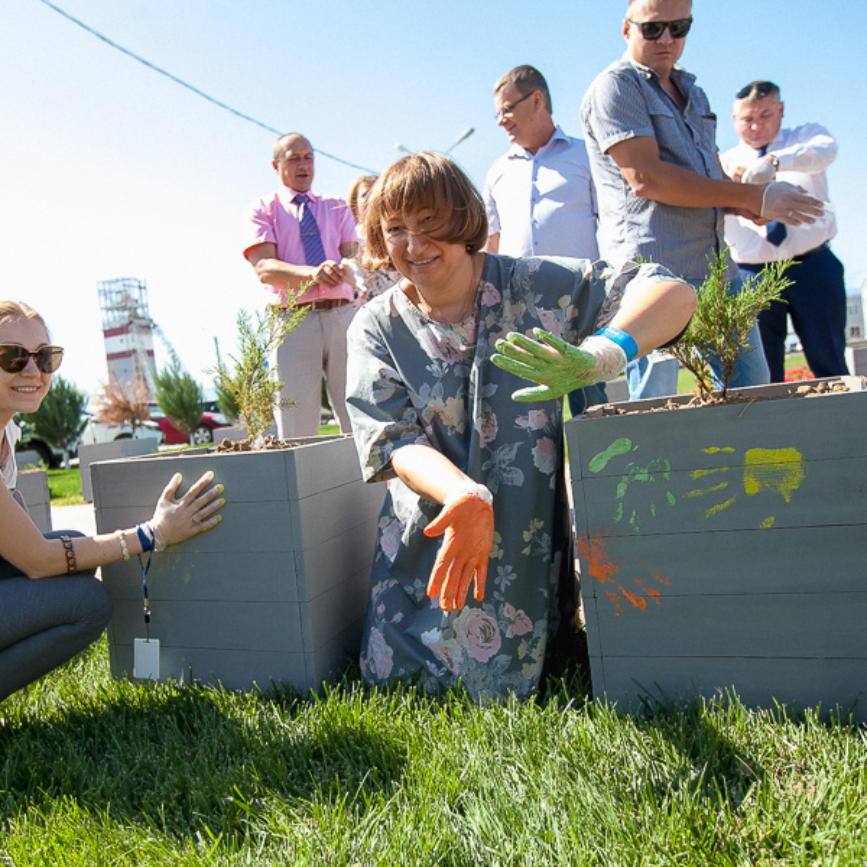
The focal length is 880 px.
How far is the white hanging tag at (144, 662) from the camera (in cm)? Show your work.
Edge pixels: (147, 638), (146, 680)
Real size: about 12.3 cm
Size in the image = sqrt((147 - 146)^2 + (680 - 638)^2) = 42 px
Distance = focal length * real size / size in the image = 880 * 12.3 / 42 = 257.7 cm
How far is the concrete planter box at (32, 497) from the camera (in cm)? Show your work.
Edge pixels: (36, 469), (41, 532)
Real size: about 28.0 cm
Size in the image = sqrt((41 - 36)^2 + (532 - 469)^2) = 63 px
Distance = focal length * real size / size in the image = 880 * 28.0 / 63 = 391.1 cm
